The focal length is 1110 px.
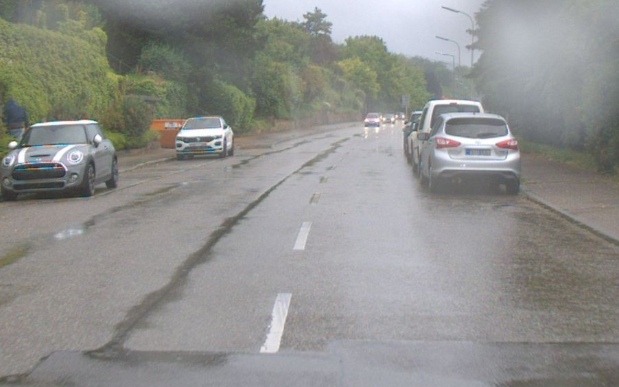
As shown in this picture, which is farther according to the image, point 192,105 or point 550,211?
point 192,105

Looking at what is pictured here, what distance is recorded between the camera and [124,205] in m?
18.4

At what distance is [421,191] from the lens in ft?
68.3

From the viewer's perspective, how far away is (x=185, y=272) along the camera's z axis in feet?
34.9

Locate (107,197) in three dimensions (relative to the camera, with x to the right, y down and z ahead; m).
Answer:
(-3.61, 0.07, 20.01)

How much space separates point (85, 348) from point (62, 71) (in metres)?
33.9

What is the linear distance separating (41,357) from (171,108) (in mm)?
52231

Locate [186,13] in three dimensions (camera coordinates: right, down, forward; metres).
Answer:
(-7.00, -9.75, 62.59)

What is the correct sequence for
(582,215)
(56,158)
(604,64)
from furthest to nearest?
(604,64), (56,158), (582,215)

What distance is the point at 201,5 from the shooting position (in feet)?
201

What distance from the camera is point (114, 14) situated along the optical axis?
61655mm

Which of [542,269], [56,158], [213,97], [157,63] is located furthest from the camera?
[213,97]

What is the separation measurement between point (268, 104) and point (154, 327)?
64.0 m

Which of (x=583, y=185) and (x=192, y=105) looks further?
(x=192, y=105)

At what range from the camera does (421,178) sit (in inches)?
993

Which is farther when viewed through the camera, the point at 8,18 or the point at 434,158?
the point at 8,18

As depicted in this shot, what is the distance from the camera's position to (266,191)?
66.2ft

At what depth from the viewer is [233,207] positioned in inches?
675

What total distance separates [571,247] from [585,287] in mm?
2860

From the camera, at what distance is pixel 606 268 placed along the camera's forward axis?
11090 millimetres

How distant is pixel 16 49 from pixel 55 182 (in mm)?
15423

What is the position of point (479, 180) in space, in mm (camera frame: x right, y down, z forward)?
(3233, -223, 21015)

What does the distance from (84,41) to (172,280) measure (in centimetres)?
3372
